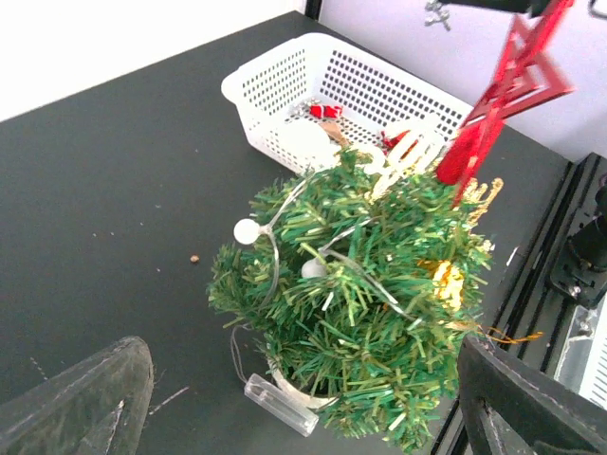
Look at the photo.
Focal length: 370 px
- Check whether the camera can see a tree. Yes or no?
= yes
